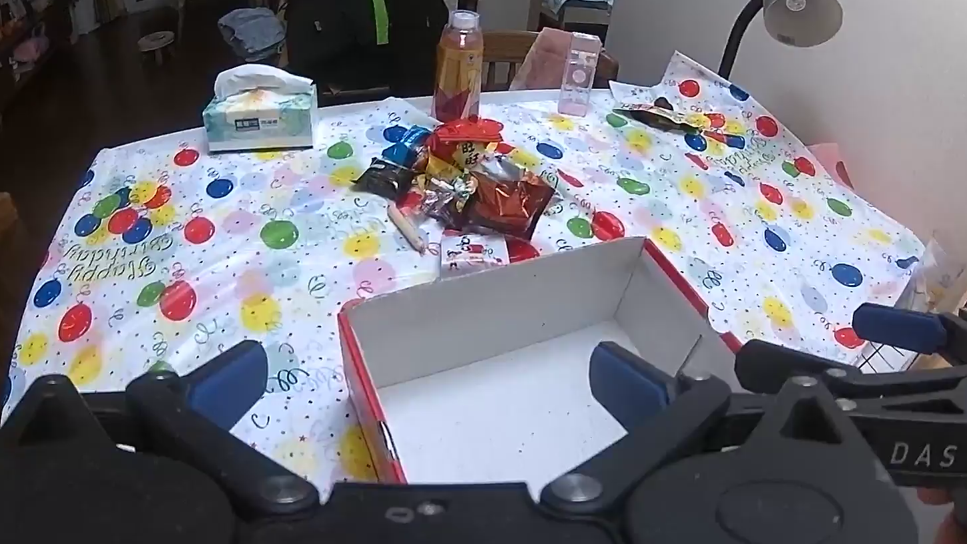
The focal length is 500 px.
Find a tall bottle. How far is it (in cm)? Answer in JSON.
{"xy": [458, 77], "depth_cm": 69.5}
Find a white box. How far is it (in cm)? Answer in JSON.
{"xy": [469, 385], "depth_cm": 41.2}
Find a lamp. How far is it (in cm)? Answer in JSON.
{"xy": [803, 14], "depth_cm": 55.9}
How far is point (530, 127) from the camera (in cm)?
78.4
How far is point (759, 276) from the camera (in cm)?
53.5
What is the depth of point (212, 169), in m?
0.64
